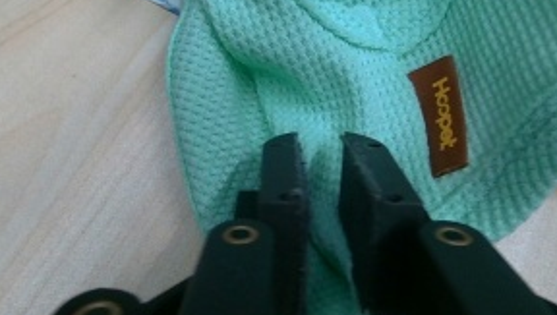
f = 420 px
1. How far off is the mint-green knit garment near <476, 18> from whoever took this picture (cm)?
10.3 centimeters
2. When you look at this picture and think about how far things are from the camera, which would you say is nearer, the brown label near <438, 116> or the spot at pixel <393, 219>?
the spot at pixel <393, 219>
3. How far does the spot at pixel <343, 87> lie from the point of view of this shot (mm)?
101 millimeters
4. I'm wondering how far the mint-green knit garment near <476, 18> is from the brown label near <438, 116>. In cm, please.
2.7 centimeters
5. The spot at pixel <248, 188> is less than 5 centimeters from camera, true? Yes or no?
no
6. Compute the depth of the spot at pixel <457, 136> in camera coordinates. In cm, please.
10.8 centimeters
